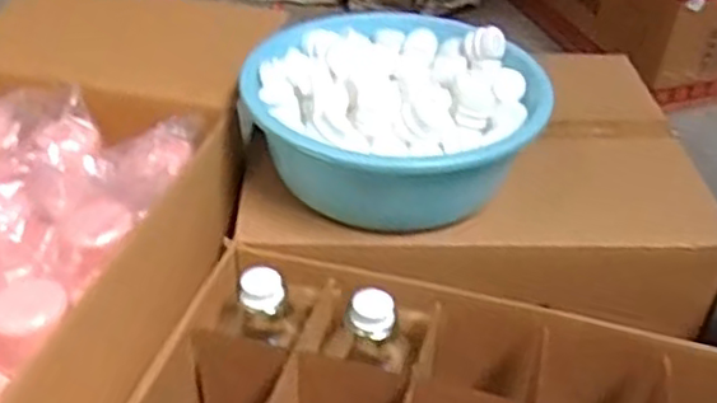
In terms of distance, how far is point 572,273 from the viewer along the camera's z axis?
96.9 centimetres

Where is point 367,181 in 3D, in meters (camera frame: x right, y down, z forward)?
(0.010, -0.023, 0.923)

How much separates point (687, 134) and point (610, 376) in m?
0.90

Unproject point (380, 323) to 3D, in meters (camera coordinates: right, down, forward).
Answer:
(0.023, 0.127, 0.841)

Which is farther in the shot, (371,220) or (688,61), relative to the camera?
(688,61)

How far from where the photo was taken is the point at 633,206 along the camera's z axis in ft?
3.27

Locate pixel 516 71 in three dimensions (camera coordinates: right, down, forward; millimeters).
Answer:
(201, -165, 1019)

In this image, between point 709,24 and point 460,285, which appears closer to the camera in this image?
point 460,285

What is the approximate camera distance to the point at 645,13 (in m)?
1.60

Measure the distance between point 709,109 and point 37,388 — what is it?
1.51m

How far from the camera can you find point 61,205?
37.38 inches

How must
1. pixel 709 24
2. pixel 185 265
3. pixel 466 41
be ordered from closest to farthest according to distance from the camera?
pixel 185 265
pixel 466 41
pixel 709 24

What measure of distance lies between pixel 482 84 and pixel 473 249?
0.22 metres

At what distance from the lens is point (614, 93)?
4.071 ft

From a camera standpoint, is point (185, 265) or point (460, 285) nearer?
point (185, 265)

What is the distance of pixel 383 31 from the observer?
110.4 centimetres

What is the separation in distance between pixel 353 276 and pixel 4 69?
589mm

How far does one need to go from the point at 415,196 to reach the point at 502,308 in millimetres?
161

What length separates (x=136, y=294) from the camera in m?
0.78

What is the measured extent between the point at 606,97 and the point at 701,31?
1.646ft

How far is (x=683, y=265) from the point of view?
0.97m

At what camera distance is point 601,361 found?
88.3cm

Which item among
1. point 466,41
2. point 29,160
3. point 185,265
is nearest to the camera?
point 185,265
